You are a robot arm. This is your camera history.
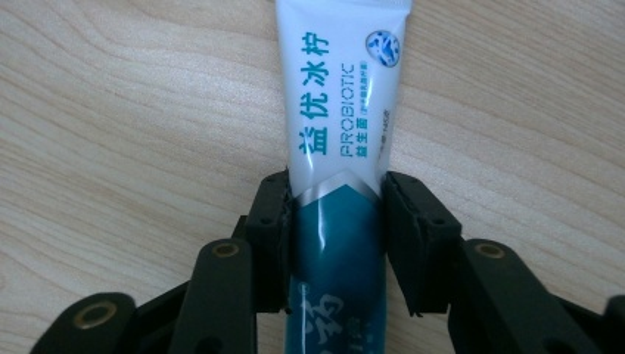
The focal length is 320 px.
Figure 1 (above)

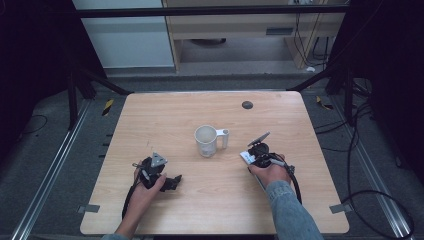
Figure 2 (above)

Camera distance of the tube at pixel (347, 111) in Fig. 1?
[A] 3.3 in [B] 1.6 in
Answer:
[A]
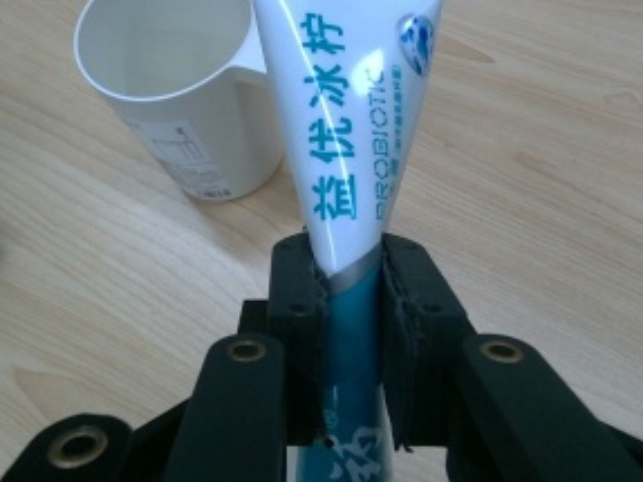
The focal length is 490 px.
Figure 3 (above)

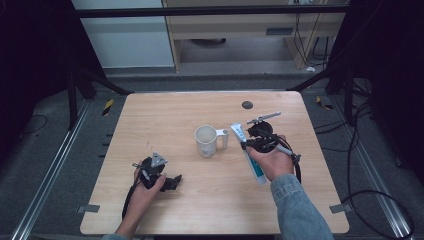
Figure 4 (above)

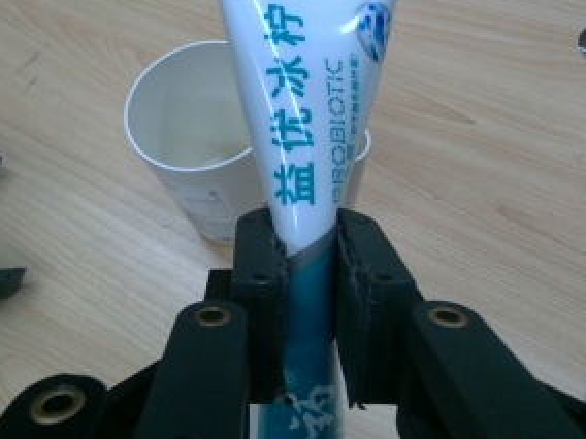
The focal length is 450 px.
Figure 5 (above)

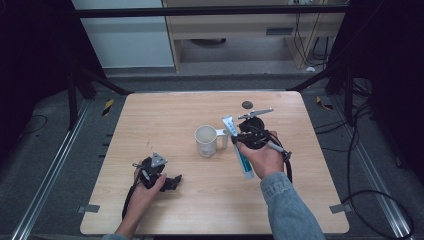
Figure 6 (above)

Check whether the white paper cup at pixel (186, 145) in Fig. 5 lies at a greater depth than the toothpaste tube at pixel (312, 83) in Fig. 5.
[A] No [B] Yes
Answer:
[B]
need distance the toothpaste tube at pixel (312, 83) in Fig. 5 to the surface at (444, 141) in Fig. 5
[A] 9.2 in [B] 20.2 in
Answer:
[A]
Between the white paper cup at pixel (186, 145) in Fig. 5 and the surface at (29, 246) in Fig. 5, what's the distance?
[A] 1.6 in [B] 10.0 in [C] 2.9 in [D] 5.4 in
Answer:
[D]
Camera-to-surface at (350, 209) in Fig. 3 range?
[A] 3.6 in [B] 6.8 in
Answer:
[A]
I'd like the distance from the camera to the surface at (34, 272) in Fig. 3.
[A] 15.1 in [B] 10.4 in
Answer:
[B]
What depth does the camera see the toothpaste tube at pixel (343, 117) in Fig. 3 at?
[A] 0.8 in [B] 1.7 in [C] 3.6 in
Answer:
[C]
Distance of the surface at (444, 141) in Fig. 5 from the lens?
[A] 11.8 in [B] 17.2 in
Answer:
[A]
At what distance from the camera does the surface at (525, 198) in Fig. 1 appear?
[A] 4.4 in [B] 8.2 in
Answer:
[A]
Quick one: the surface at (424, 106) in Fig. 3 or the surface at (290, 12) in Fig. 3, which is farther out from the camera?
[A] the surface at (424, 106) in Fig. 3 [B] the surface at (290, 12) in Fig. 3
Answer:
[A]
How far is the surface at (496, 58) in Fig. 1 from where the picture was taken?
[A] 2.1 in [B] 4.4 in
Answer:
[B]
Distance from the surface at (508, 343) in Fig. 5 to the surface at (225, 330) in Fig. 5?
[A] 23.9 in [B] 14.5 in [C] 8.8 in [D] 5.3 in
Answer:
[C]
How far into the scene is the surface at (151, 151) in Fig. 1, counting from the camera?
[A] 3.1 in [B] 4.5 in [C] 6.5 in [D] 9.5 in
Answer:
[B]
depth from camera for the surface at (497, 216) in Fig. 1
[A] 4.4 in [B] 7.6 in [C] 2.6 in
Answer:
[A]
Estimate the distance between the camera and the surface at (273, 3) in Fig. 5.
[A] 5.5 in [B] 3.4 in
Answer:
[B]
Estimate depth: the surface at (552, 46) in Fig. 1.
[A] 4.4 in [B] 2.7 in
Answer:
[A]
